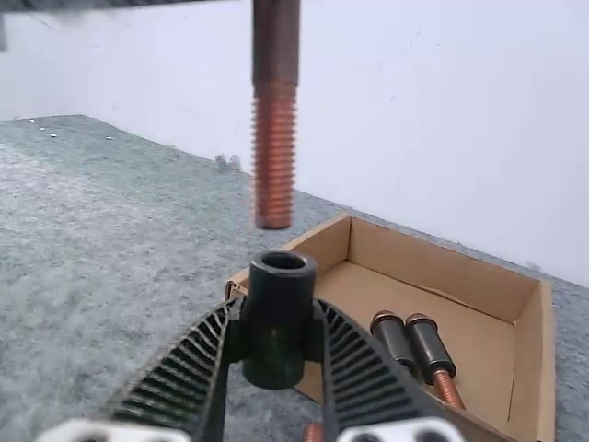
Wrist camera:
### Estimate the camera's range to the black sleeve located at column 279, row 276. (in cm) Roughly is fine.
Close to 12 centimeters.

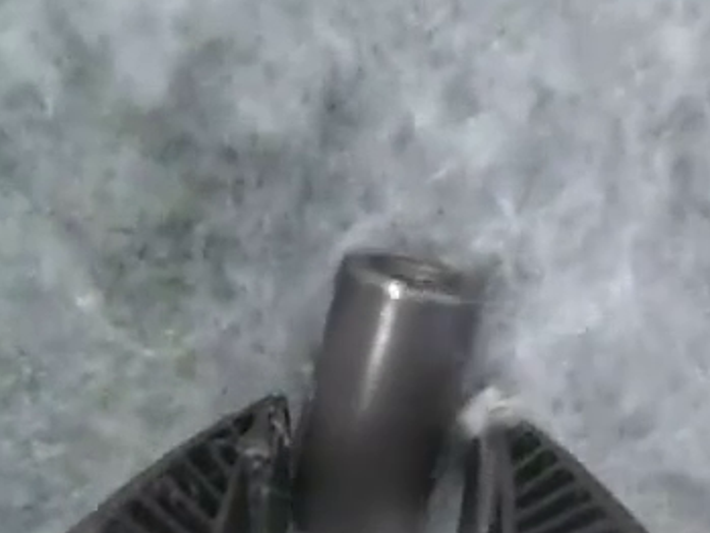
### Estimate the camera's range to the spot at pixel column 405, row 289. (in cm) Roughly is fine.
Close to 12 centimeters.

